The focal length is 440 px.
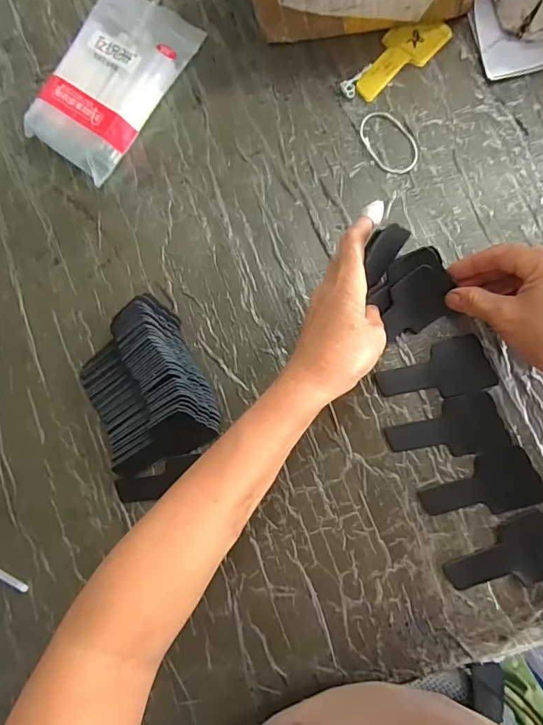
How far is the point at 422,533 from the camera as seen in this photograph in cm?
35.1

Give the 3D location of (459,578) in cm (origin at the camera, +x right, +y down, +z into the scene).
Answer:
(14.8, 17.1, 34.1)

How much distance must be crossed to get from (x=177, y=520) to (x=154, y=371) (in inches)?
5.55

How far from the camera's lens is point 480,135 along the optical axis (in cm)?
38.2

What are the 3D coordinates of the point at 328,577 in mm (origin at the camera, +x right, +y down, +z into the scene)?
(47, 178, 358)

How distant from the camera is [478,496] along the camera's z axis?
0.348 metres

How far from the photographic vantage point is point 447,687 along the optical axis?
347 mm

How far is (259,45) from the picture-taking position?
1.395ft

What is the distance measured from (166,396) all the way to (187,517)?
0.122 m

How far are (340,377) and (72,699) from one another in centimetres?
23.1

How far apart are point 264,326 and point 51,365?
0.211 meters

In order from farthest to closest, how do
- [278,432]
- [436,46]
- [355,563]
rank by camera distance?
1. [436,46]
2. [355,563]
3. [278,432]

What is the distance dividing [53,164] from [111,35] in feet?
0.435

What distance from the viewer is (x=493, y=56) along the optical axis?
0.383 m

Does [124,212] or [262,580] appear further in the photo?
[124,212]

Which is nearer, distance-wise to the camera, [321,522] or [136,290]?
[321,522]

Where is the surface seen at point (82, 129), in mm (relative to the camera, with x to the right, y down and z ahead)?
(-178, -219, 418)

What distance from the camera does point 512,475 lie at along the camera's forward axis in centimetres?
34.2

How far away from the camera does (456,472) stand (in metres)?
0.353

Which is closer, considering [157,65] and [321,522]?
[321,522]

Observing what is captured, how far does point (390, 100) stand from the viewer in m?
0.399

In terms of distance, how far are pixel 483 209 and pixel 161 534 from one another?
0.359 metres

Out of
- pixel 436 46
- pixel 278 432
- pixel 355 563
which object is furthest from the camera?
pixel 436 46
